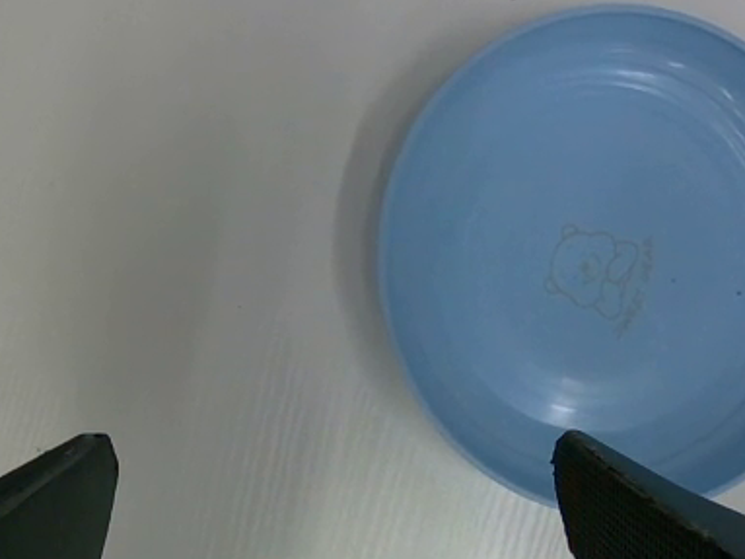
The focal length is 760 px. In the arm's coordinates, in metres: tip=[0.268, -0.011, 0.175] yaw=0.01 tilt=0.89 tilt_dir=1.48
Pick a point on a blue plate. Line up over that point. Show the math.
Blue plate: pixel (617, 254)
Where the gripper would land: (284, 407)
Error right in the image ≈ 0.140 m
Error up in the image ≈ 0.064 m
Image right, in the arm's axes = (cos(yaw), sin(yaw)) = (cos(0.01), sin(0.01)) = (1.000, 0.010)
Image up, in the arm's axes = (-sin(yaw), cos(yaw)) = (-0.010, 1.000)
Move = error right * image right + error up * image up = 0.140 * (1.000, 0.010) + 0.064 * (-0.010, 1.000) = (0.139, 0.065) m
New position = tip + move = (0.268, -0.011) + (0.139, 0.065) = (0.407, 0.054) m
Distance to move = sqrt(0.139^2 + 0.065^2) = 0.153 m
Already lined up (within 0.02 m)? 0.153 >= 0.02, so no
